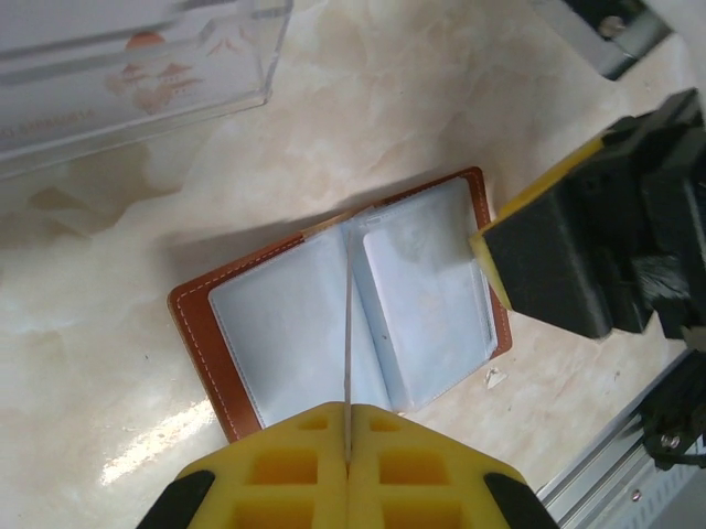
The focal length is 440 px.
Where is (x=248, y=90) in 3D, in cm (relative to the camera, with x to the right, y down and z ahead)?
(-3.6, -6.5, 15.9)

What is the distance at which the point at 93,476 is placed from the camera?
159 mm

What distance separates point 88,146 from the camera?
14.2 cm

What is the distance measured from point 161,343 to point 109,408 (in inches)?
1.16

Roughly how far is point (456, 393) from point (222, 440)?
12.5cm

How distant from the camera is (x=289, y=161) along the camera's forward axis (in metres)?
0.174

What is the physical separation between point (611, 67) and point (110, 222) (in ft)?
0.555

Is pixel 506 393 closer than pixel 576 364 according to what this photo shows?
Yes

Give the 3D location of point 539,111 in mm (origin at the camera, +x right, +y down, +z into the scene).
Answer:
(104, -84, 231)

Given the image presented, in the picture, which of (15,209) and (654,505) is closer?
(15,209)

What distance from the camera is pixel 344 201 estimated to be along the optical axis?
0.188 m

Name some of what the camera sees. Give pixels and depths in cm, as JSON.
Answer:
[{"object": "table", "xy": [441, 99], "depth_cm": 20.1}]

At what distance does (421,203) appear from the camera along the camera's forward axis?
0.191 m

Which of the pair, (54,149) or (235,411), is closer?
(54,149)

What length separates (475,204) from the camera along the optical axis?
0.212m

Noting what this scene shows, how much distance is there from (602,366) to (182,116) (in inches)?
11.78

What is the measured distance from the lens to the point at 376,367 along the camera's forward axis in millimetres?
194

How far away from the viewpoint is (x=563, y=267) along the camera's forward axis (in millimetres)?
152
